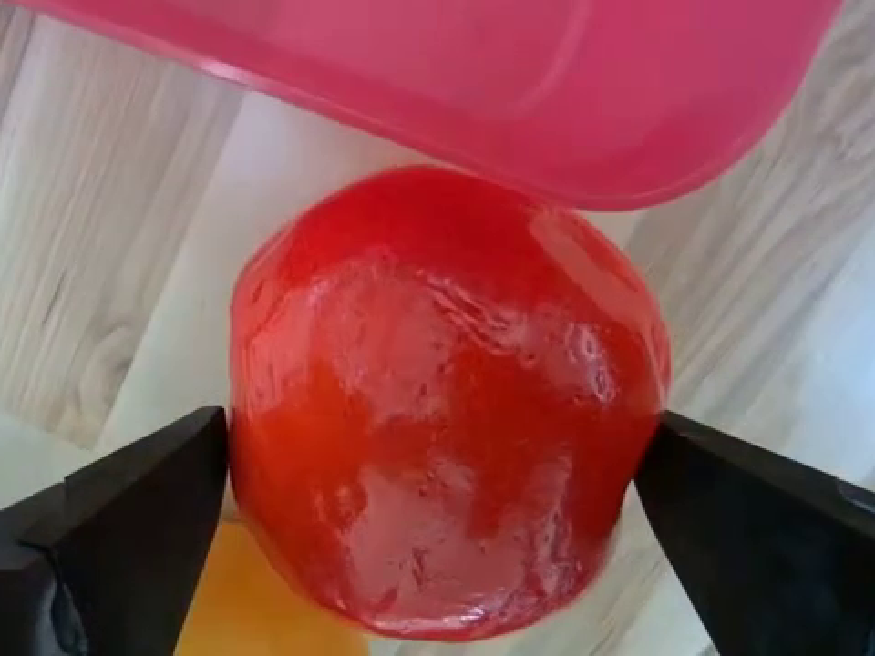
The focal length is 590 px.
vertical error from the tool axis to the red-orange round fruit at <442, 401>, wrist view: 1.8 centimetres up
